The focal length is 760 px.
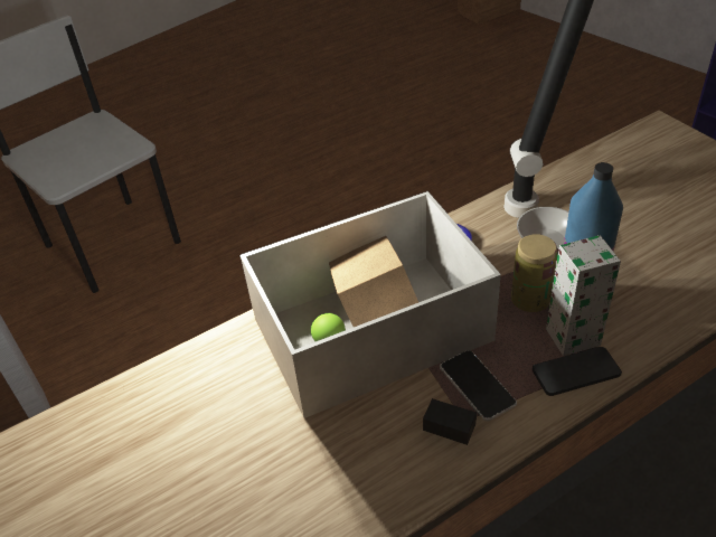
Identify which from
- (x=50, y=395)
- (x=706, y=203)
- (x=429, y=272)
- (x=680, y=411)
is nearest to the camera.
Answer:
(x=680, y=411)

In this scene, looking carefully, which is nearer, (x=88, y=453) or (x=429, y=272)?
(x=88, y=453)

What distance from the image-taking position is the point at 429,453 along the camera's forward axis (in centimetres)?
124.9

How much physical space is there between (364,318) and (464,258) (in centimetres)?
22.1

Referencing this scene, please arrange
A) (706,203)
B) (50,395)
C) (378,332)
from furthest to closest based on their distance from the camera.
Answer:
1. (50,395)
2. (706,203)
3. (378,332)

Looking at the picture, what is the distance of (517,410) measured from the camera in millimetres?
1300

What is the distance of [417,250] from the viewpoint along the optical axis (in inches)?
61.10

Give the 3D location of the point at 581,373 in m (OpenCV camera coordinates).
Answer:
(0.390, 0.183, 1.335)

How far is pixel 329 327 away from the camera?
1.378m

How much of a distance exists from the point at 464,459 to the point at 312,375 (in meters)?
0.281

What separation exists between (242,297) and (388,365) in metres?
1.620

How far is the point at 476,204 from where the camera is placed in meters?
1.704

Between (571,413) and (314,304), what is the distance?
1.713 ft

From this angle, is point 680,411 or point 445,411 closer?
point 680,411

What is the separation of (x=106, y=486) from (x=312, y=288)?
0.514 m

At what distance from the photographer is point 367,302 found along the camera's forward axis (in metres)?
1.324

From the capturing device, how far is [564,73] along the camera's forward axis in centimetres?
143.6

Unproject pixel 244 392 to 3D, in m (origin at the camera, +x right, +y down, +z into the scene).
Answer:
(-0.203, 0.220, 1.364)

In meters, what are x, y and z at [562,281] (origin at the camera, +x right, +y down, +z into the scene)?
(0.348, 0.022, 1.302)

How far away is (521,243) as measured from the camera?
4.562ft

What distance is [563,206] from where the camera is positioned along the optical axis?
168.0 cm

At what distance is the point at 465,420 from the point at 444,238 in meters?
0.366
